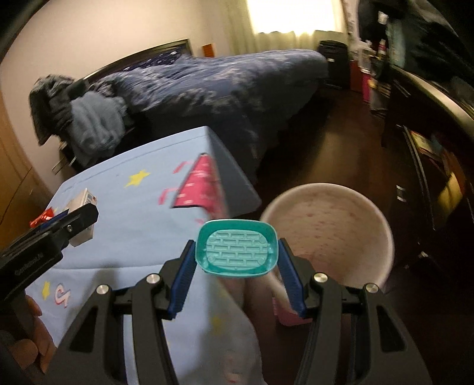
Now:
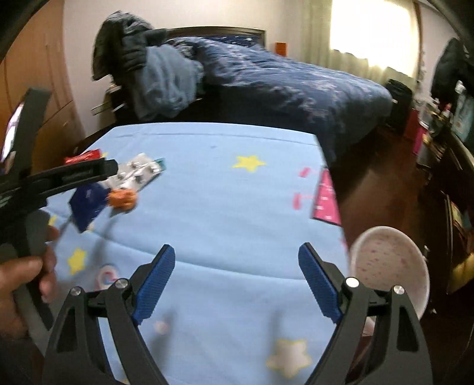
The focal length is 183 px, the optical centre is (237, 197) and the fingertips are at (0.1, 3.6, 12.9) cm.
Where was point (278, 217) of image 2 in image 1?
[146, 216]
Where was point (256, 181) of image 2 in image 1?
[139, 191]
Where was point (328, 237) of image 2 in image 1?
[184, 220]
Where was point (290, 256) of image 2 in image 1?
[149, 246]
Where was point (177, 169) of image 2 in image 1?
[95, 202]
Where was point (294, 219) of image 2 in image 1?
[158, 214]
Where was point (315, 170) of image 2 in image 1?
[191, 161]
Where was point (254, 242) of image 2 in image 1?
[128, 241]
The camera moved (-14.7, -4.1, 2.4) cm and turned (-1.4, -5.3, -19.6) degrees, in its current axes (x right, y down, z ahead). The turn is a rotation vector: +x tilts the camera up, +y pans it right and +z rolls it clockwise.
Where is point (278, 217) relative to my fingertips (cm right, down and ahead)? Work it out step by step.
Same point in image 1: (146, 216)
Lens distortion: too large to triangulate
Depth by eye ≈ 20.3 cm
Right of the camera ≈ 4.7 cm
Down from the camera ≈ 2.3 cm
From the fingertips = (right, down, depth) - fingertips = (4.7, 2.3, 20.3) - (0.1, 3.6, 12.9) = (4.6, -1.3, 7.4) cm
Is that point where the fingertips would close? no
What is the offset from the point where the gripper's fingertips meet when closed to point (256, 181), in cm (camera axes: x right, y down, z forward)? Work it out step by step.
Same point in image 1: (139, 191)
Lens distortion: too large to triangulate
Depth by eye ≈ 24.7 cm
Right of the camera = (x - centre x) * depth / focal length = (256 - 237) * 24.7 / 183 = 2.6 cm
Down from the camera = (y - centre y) * depth / focal length = (181 - 197) * 24.7 / 183 = -2.2 cm
From the fingertips = (right, down, depth) - fingertips = (2.6, -2.2, 24.7) - (0.1, 3.6, 12.9) = (2.5, -5.8, 11.8) cm
Is that point where the fingertips would close? no
